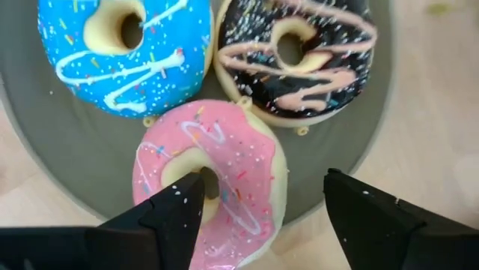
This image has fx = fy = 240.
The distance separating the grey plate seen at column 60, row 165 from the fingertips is 4.5 inches.
